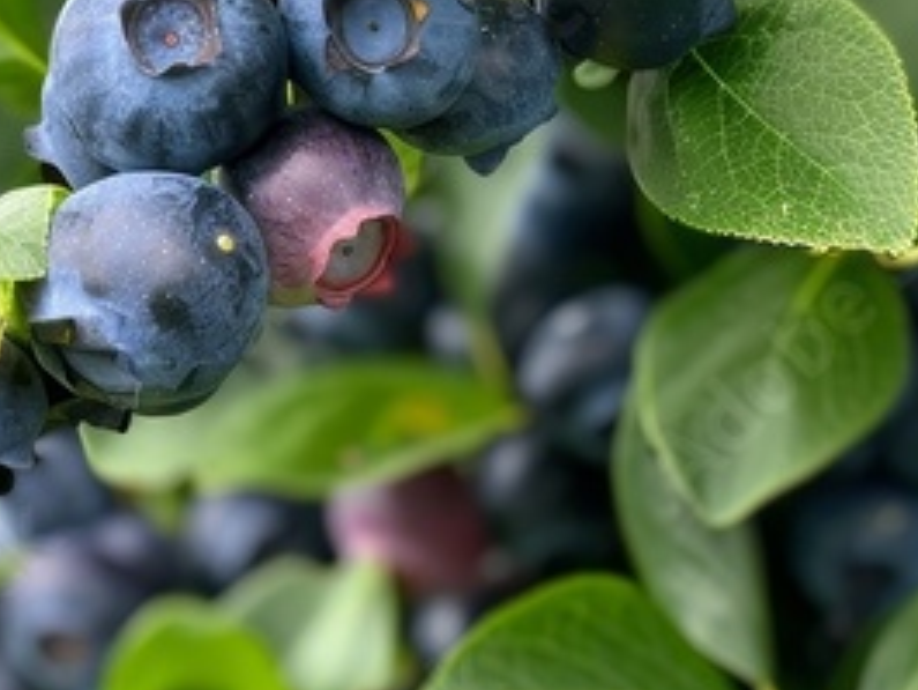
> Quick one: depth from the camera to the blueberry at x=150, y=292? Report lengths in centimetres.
20.9
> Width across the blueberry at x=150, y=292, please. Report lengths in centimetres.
1.6
